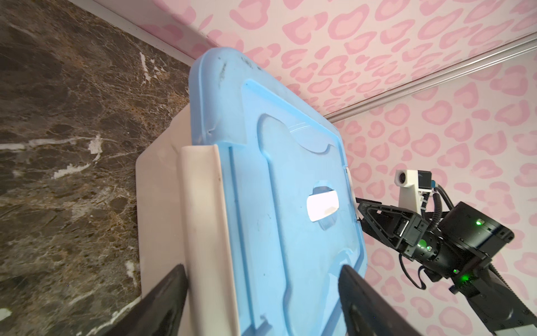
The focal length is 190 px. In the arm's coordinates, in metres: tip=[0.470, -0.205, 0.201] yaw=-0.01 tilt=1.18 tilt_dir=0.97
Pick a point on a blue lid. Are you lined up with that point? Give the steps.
Blue lid: pixel (280, 146)
Spot straight below the gripper: (242, 275)
Error right in the picture ≈ 0.036 m
Error up in the picture ≈ 0.087 m
Picture right, in the arm's axes = (cos(yaw), sin(yaw)) = (cos(-0.01), sin(-0.01)) = (1.000, -0.010)
Picture up, in the arm's axes = (-sin(yaw), cos(yaw)) = (0.010, 1.000)
Move = error right × picture right + error up × picture up = 0.036 × (1.000, -0.010) + 0.087 × (0.010, 1.000) = (0.037, 0.087) m
Goal = tip + move = (0.470, -0.205) + (0.037, 0.087) = (0.507, -0.118) m
Distance to move = √(0.037² + 0.087²) = 0.095 m
Lined up (within 0.02 m)? 0.095 ≥ 0.02, so no
